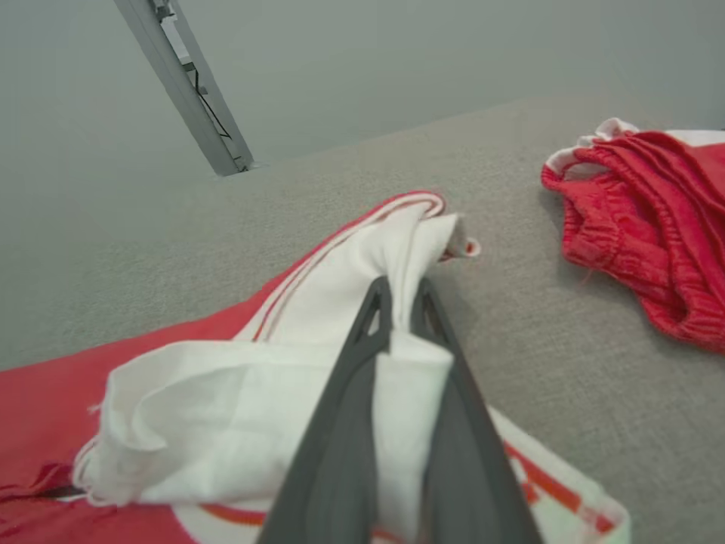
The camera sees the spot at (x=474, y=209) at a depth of 22.3 centimeters.
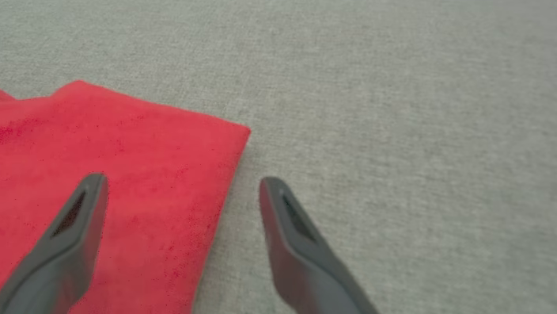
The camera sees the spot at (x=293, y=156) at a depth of 17.2 centimeters.
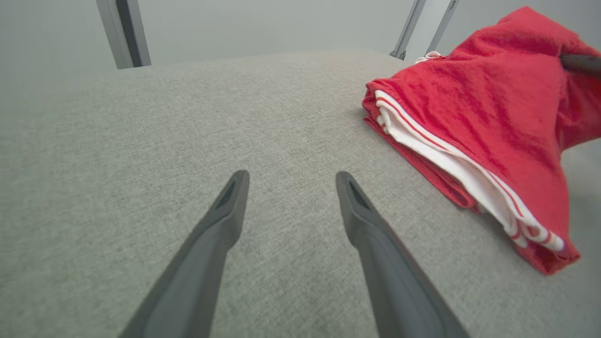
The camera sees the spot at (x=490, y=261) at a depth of 14.0 centimeters.
